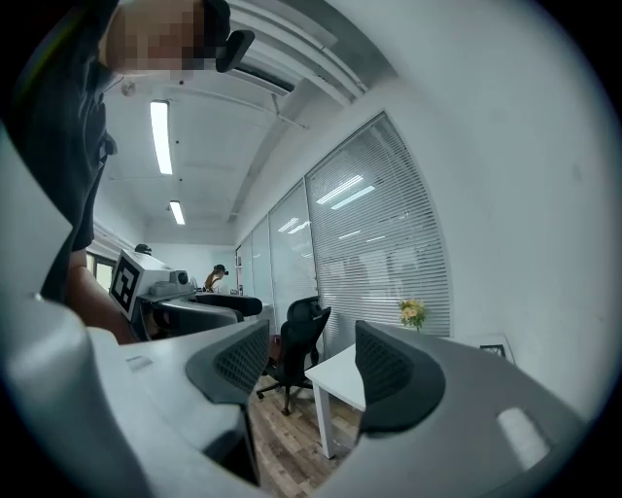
Given pixel 290,214 and pixel 354,159, the farther one from the lens is pixel 290,214.
Relative to the camera, pixel 190,242 sits at a depth of 4.15 m.
Comparing pixel 242,165 and pixel 339,282, the smaller distance from the camera belongs to pixel 339,282.
The estimated depth of pixel 250,306 from the camera is 0.18 m.
From the lens, pixel 433,301 is about 0.69 m away.
The real-world distance between pixel 433,301 and pixel 354,159 is approximately 1.26 m.
